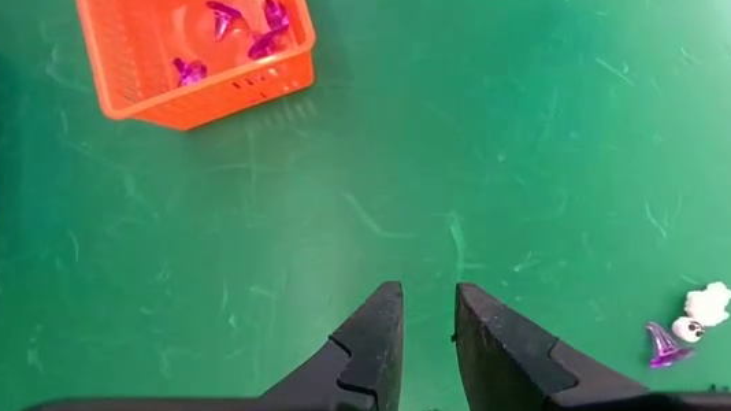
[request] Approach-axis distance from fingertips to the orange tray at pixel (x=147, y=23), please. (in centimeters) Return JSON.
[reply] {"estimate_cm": 21.4}
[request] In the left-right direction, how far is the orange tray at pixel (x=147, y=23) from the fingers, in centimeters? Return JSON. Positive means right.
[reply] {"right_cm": -16.9}
